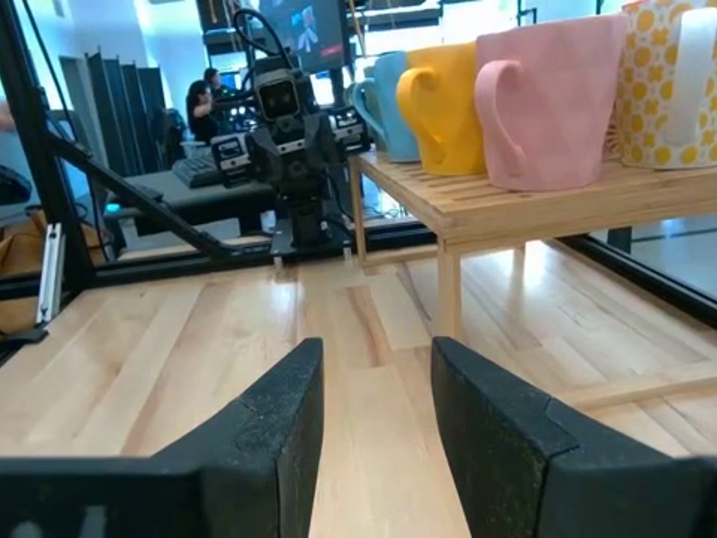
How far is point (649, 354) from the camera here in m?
0.429

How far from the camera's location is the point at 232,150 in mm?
570

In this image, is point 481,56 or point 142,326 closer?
point 481,56

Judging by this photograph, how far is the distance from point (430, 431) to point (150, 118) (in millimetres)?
5008

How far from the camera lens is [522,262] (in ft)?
2.170

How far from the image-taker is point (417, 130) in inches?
15.26

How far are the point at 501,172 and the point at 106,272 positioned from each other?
2.165 ft

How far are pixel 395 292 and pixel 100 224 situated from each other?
0.535 m

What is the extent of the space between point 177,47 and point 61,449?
16.140 ft

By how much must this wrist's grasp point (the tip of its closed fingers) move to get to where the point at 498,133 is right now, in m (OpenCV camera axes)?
(0.078, -0.101, 0.188)

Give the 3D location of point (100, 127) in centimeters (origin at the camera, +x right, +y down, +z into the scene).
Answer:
(-226.8, -124.2, 418.1)

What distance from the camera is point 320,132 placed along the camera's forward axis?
1.817 ft

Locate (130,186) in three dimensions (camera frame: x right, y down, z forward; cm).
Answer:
(-33.9, -12.3, 71.0)

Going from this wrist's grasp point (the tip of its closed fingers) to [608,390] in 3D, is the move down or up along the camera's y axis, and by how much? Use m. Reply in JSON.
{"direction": "down", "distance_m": 0.074}

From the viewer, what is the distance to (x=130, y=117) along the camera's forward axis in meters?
4.477

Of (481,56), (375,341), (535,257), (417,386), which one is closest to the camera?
(481,56)

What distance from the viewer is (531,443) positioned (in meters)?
0.065

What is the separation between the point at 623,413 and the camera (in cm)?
36.1

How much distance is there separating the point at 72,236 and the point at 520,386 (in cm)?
78.1

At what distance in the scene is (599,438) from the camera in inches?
2.52

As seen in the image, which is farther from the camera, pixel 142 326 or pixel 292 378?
pixel 142 326

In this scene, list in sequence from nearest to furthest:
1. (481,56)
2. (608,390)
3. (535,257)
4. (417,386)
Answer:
(481,56), (608,390), (417,386), (535,257)

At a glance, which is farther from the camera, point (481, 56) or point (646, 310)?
point (646, 310)

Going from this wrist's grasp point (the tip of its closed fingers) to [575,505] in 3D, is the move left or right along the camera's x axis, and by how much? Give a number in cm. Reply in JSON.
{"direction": "right", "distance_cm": 1.8}

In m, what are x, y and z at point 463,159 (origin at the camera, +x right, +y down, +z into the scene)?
(0.083, -0.087, 0.390)

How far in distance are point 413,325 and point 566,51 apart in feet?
1.023

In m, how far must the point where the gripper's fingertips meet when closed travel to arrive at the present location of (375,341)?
0.396
